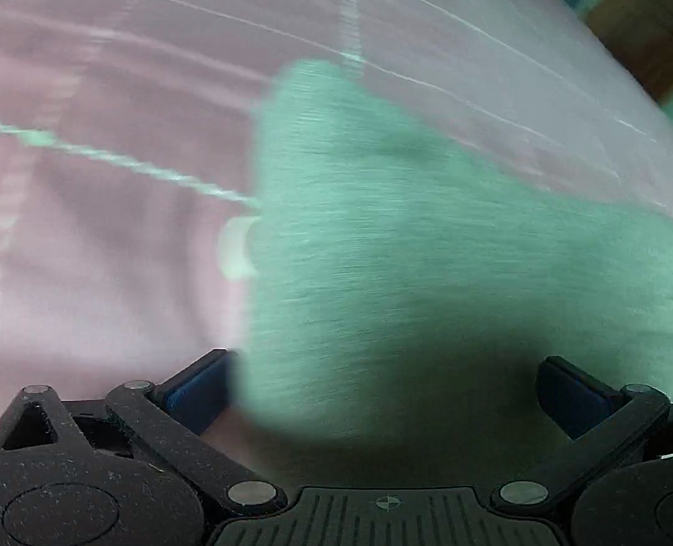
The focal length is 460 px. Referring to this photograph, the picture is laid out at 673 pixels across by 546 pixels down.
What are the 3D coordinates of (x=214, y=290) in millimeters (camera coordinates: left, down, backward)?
(41, 6, -153)

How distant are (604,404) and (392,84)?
0.25 metres

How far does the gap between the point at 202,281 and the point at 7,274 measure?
68mm

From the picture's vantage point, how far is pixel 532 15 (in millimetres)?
649

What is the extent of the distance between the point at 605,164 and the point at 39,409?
1.606 feet

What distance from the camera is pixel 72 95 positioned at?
16.5 centimetres

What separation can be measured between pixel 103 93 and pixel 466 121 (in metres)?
0.24

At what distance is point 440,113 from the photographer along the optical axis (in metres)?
0.29

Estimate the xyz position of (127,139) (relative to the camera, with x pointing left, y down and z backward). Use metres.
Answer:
(0.085, -0.052, -0.167)

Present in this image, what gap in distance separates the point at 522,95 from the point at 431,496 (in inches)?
16.39

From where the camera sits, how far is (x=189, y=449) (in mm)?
75

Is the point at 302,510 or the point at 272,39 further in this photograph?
the point at 272,39

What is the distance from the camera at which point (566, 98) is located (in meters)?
0.46

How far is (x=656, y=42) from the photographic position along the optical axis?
188.9 cm

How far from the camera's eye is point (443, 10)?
0.42m

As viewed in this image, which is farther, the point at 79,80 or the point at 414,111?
the point at 414,111

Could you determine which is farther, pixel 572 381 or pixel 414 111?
pixel 414 111

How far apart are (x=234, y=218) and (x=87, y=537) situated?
134 mm

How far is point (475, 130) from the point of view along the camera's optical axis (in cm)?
30.0

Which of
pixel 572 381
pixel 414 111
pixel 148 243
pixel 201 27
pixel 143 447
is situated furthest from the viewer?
pixel 414 111

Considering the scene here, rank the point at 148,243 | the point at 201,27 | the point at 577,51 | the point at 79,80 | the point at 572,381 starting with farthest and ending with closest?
the point at 577,51, the point at 201,27, the point at 79,80, the point at 148,243, the point at 572,381

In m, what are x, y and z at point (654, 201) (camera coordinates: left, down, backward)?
(-0.362, -0.079, -0.434)

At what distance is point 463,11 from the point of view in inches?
17.79
